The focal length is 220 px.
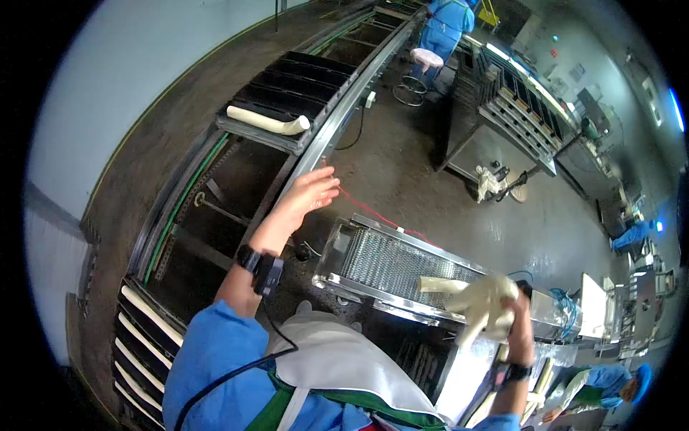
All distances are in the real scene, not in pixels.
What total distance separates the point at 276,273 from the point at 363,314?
4.114 ft

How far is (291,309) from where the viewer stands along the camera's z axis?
1237mm

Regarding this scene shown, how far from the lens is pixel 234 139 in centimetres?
86.9

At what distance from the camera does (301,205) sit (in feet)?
1.196

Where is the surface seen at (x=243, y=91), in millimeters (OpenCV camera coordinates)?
(-509, -552, 745)

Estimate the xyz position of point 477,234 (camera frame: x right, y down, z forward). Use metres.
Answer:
(1.105, 0.151, 1.877)

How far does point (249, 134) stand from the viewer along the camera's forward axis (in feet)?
2.202

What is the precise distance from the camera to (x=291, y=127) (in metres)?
0.683

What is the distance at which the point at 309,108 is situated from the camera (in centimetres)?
72.8

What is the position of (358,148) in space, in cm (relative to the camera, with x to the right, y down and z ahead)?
(-1.1, -59.7, 183.9)

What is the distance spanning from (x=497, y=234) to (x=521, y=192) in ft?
2.601

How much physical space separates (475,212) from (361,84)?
1581mm

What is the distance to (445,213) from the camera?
73.34 inches

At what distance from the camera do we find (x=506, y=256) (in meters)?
1.893

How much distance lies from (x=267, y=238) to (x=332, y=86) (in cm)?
72.5

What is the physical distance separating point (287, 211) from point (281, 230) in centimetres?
3.5

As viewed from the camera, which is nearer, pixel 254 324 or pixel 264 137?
pixel 254 324

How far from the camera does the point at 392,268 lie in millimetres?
679

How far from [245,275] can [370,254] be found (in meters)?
0.428
